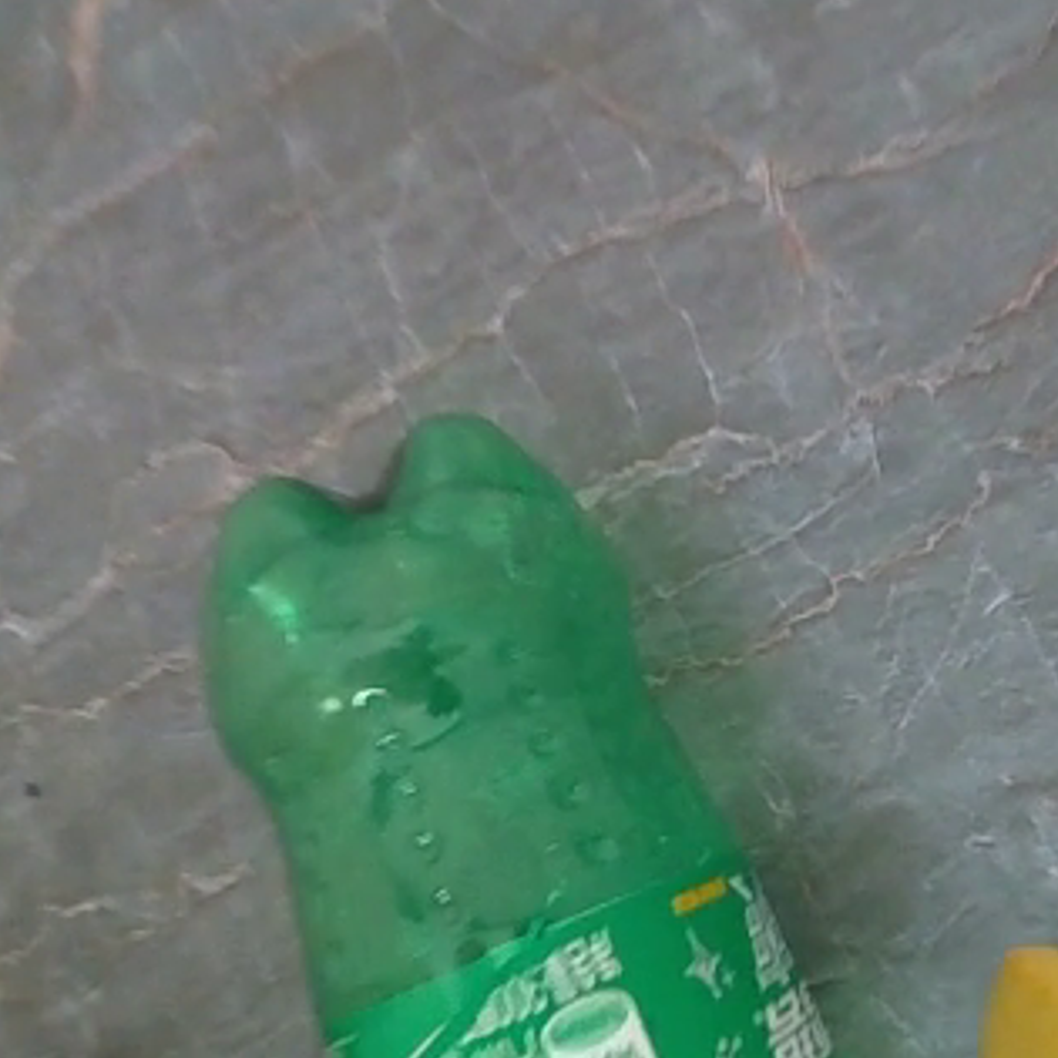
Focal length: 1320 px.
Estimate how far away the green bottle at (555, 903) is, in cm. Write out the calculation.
True size ≈ 5.6 cm
Endpoints: (315, 986), (734, 842)
Size in the image = √((734 - 315)² + (986 - 842)²) = 443 px
Distance = focal length × true size / size in the image = 1320 × 5.6 / 443 = 16.7 cm
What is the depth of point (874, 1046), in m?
0.186
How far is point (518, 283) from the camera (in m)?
0.226
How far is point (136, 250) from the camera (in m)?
0.265
